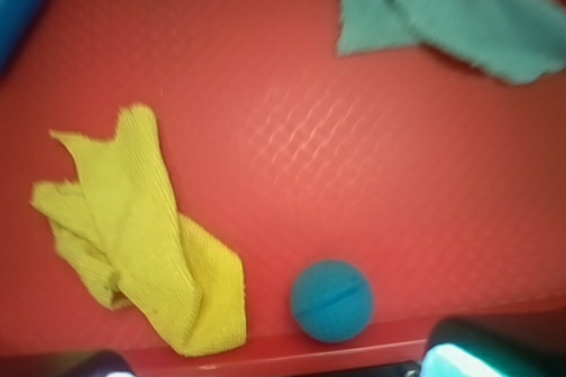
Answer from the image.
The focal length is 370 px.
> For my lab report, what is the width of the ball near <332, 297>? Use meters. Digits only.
0.040
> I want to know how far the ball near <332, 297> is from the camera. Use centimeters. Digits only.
17.5
